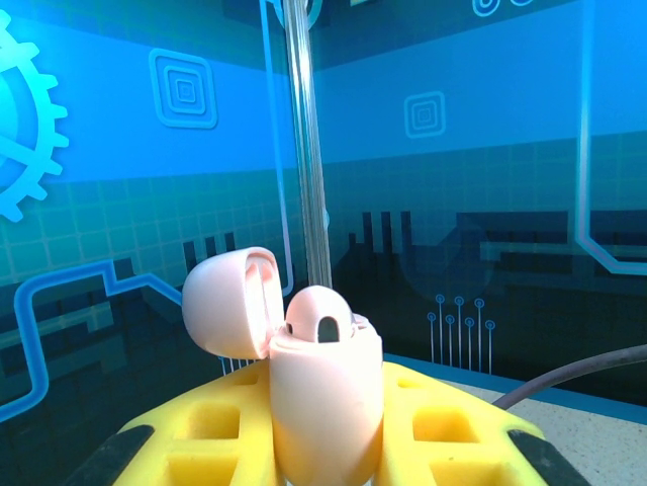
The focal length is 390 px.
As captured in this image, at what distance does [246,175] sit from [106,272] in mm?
301

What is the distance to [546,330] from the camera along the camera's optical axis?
0.655 m

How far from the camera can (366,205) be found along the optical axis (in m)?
0.810

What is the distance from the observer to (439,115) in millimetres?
692

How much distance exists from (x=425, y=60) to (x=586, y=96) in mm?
261

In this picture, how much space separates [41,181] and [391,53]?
59.4 cm

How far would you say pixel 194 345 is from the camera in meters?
0.649

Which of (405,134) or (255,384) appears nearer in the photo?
(255,384)

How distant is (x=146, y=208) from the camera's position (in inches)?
22.78

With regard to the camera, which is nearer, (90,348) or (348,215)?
(90,348)

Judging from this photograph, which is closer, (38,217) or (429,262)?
(38,217)

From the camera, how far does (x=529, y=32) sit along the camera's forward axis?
1.934ft

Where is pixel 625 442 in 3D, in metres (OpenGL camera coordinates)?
(0.395, -0.262, -0.511)

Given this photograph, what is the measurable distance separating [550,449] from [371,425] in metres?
0.027

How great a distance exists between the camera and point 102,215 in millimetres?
529

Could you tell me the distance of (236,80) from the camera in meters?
0.709

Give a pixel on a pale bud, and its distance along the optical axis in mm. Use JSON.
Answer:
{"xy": [324, 322], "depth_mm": 67}

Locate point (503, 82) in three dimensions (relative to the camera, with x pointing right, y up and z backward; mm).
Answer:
(288, 255, -623)
